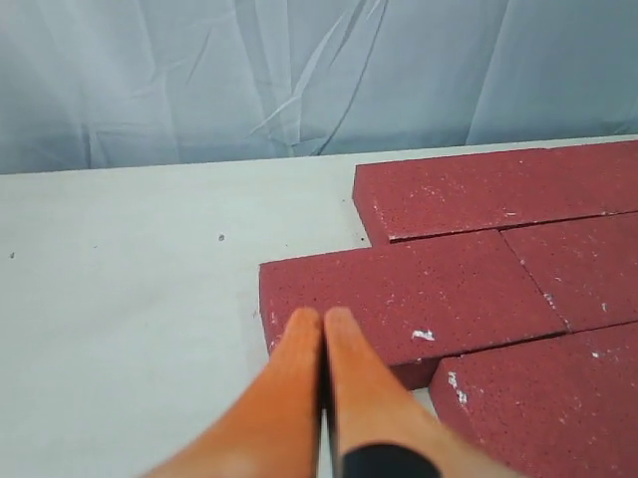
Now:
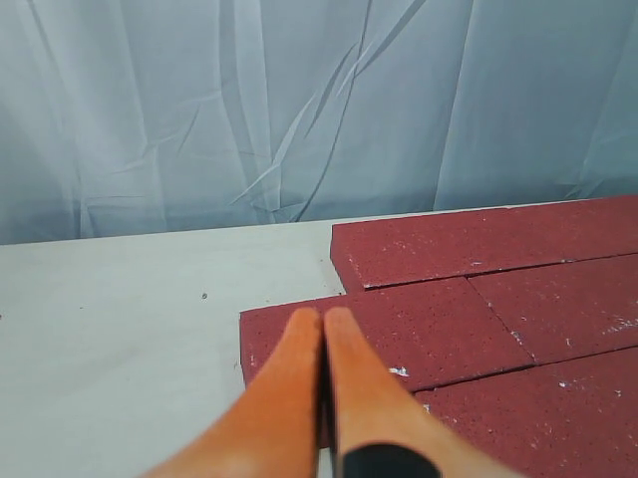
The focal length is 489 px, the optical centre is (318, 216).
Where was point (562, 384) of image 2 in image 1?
[595, 355]
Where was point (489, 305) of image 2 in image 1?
[522, 262]
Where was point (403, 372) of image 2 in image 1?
[429, 336]
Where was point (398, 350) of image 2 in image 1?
[424, 311]
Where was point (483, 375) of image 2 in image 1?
[513, 342]
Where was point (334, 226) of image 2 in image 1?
[358, 166]
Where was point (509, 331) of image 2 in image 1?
[542, 293]
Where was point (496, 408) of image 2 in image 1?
[525, 379]
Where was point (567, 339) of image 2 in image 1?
[603, 303]
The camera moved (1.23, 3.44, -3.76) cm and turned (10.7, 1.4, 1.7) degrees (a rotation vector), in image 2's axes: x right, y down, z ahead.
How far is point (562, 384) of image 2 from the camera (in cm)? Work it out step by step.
In image 1: (595, 355)
Lens distortion: small
With the camera's turn undone = (595, 355) rotated by (-10.7, -1.4, -1.7) degrees = (604, 449)
Disparity in y = 449 − 384 = 65 px
Pixels from centre = 449 − 216 = 233 px
Depth = (focal length × move down − pixels from centre × move ahead) ÷ disparity = (489 × 3.44 − 233 × (-3.76)) ÷ 65 = (1682.16 − (-876.08)) ÷ 65 = 2558.24 ÷ 65 = 39.4 cm
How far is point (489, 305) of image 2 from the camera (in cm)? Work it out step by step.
In image 1: (522, 262)
Lens distortion: small
With the camera's turn undone = (522, 262) rotated by (-10.7, -1.4, -1.7) degrees = (518, 350)
Disparity in y = 350 − 305 = 45 px
Pixels from centre = 350 − 216 = 134 px
Depth = (focal length × move down − pixels from centre × move ahead) ÷ disparity = (489 × 3.44 − 134 × (-3.76)) ÷ 45 = (1682.16 − (-503.84)) ÷ 45 = 2186 ÷ 45 = 48.6 cm
